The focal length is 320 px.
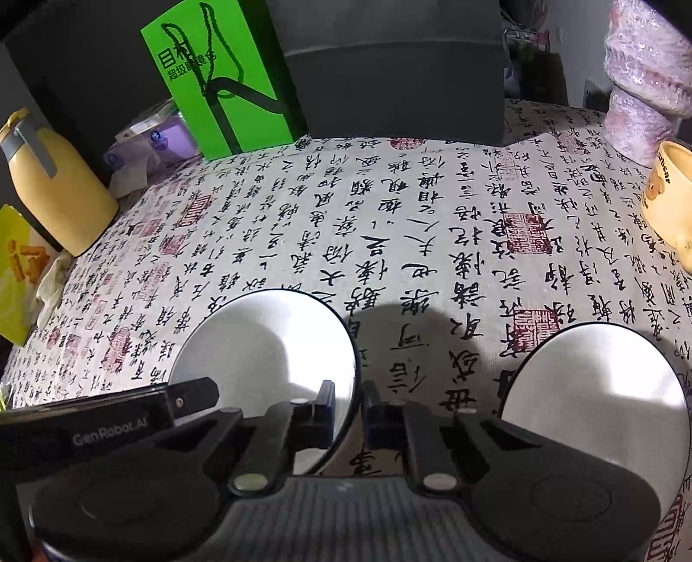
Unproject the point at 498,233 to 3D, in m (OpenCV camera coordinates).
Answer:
(0.128, -0.067, 0.245)

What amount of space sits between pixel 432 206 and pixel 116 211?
0.57m

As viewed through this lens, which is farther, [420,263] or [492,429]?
[420,263]

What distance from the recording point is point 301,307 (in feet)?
0.56

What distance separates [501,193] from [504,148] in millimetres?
90

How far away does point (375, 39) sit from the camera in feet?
0.82

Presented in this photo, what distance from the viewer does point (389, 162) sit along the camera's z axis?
12.90 inches

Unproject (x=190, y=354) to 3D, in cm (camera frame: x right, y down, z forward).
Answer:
(-9.0, 2.4, 16.8)

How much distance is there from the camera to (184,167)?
48.7 centimetres

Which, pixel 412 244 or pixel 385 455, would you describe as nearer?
pixel 385 455

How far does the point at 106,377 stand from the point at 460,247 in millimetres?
373

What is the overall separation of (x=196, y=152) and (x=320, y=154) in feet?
0.94

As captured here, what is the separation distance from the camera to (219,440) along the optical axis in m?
0.07

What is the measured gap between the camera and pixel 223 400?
0.18 meters

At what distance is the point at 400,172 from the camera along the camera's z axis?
0.31 metres

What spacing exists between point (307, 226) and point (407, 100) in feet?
0.63

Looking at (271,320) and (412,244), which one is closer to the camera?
(271,320)

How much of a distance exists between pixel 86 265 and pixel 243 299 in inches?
18.36

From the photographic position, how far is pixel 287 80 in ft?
1.16

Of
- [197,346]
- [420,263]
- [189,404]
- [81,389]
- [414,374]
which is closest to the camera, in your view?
[189,404]

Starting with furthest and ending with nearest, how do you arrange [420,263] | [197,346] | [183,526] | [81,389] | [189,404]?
[81,389], [420,263], [197,346], [189,404], [183,526]

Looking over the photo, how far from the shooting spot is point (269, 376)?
18.9 centimetres

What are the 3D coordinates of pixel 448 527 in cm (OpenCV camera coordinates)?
(1.7, 3.7, 4.4)
